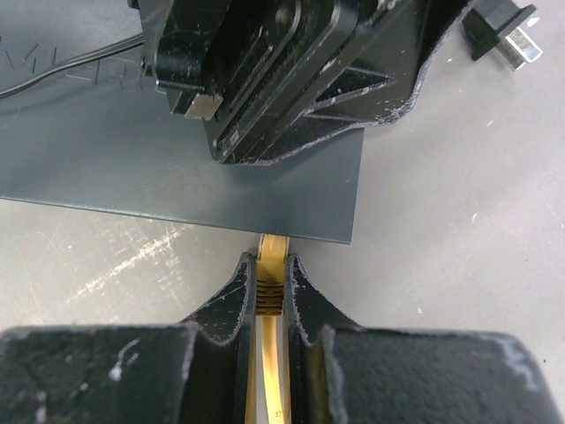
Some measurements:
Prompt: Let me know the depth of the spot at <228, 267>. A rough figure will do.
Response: It's 15 centimeters away.

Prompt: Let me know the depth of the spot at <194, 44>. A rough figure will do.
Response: It's 7 centimeters away.

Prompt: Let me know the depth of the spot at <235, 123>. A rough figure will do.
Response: It's 8 centimeters away.

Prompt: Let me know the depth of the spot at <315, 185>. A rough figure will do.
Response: It's 14 centimeters away.

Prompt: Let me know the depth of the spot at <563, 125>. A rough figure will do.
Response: It's 18 centimeters away.

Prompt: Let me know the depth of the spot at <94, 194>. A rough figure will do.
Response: It's 13 centimeters away.

